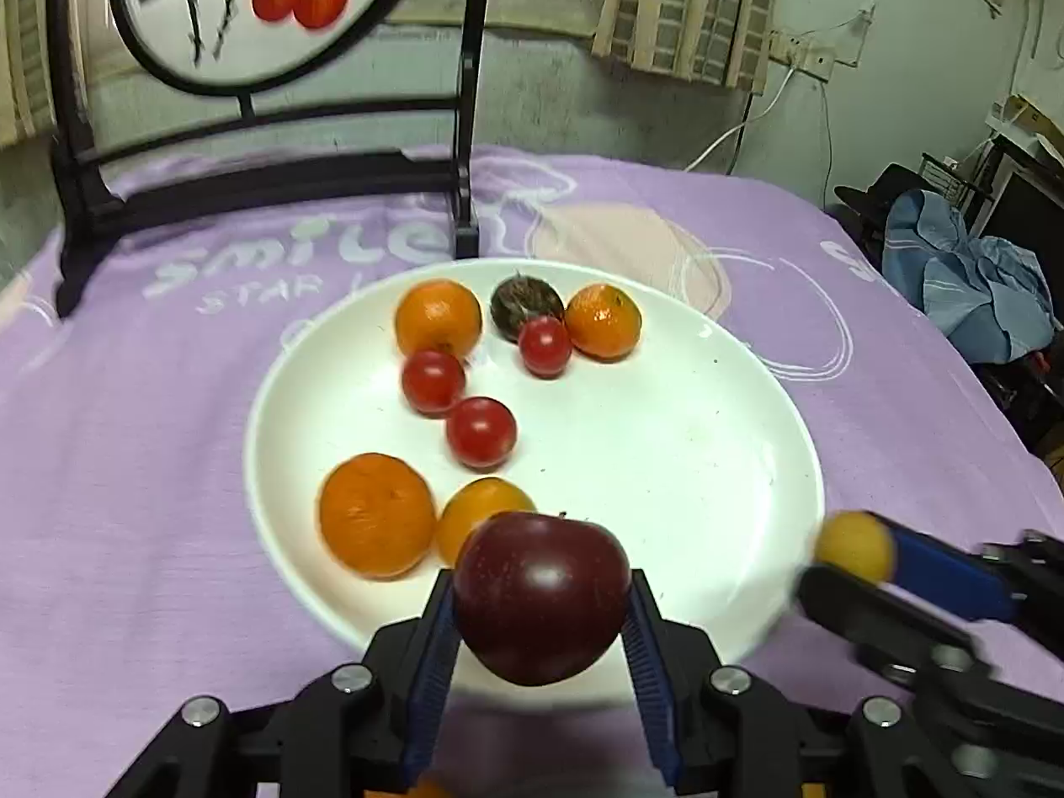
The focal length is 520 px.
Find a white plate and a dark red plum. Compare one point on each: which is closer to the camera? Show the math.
White plate: pixel (708, 455), depth ≈ 24.7 cm
Dark red plum: pixel (541, 596), depth ≈ 9.4 cm
Depths: 9.4 < 24.7
Closer: dark red plum
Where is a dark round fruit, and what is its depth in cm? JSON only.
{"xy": [527, 305], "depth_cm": 27.3}
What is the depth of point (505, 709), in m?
0.163
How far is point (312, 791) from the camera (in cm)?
5.0
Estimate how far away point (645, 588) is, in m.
0.106
